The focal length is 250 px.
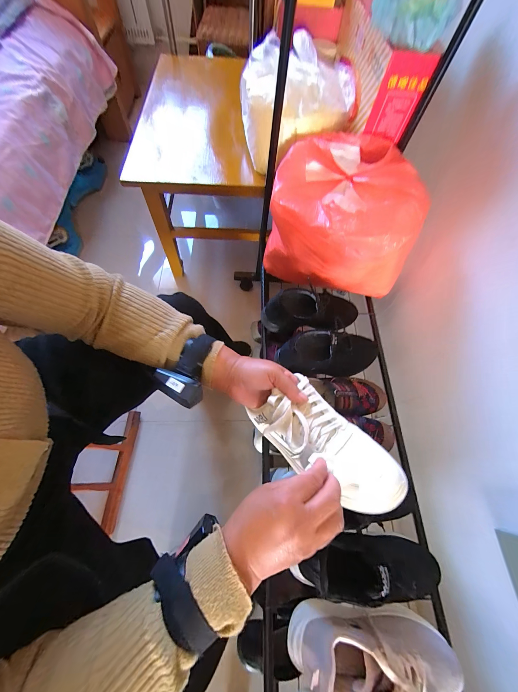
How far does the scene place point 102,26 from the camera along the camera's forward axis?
3.751 ft

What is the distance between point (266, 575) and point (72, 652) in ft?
0.56

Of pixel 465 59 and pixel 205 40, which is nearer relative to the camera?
pixel 465 59

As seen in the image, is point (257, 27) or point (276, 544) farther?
point (257, 27)

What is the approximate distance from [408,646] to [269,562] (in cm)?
33.7

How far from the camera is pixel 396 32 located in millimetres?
442

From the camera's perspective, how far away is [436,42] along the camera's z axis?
41.9 cm

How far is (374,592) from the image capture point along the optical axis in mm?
336

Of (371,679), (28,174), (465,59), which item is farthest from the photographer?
(28,174)

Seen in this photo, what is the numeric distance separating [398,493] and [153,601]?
10.20 inches

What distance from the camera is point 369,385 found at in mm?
542

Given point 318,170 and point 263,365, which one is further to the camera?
point 318,170

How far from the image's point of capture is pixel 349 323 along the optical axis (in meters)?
0.63

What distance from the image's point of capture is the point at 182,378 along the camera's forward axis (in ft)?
1.07

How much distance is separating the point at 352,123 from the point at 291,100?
17.0 centimetres

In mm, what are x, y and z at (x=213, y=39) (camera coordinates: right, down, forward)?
(-180, -1197, 962)

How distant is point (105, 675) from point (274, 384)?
0.28 meters

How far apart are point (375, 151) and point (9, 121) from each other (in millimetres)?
949

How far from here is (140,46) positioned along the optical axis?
50.08 inches

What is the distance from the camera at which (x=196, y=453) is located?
1.00 metres

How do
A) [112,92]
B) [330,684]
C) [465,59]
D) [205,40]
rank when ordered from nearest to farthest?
[330,684] < [465,59] < [205,40] < [112,92]

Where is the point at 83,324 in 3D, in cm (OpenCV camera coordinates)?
(-22.0, -2.7, 30.9)

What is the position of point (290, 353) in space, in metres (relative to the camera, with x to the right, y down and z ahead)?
(0.068, 0.016, 0.539)
